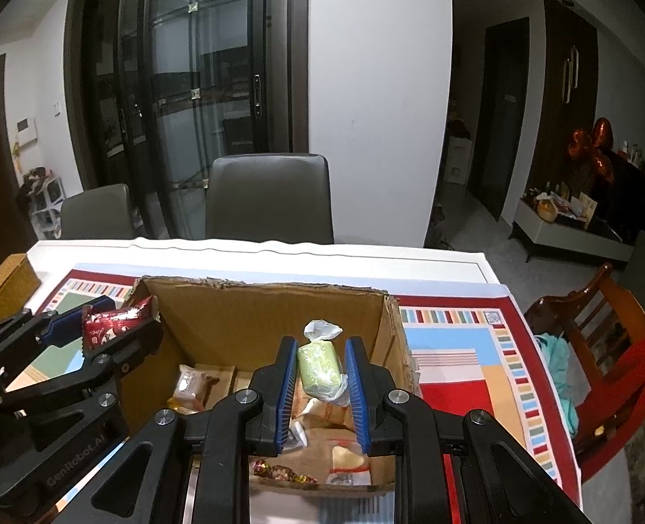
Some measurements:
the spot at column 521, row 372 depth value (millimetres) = 289
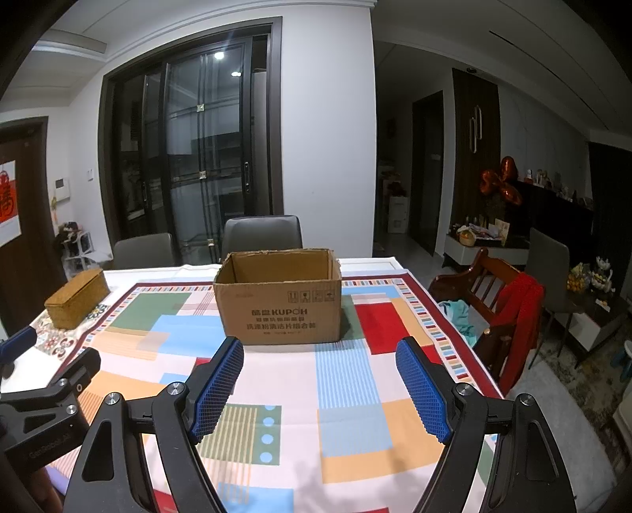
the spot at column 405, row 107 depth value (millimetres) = 2951
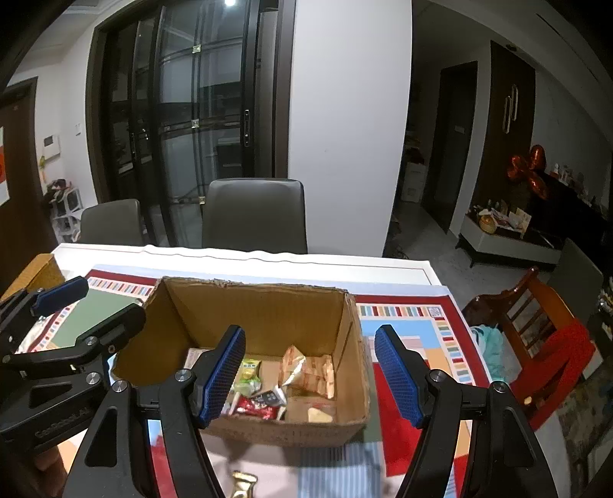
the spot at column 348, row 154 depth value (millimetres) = 1095
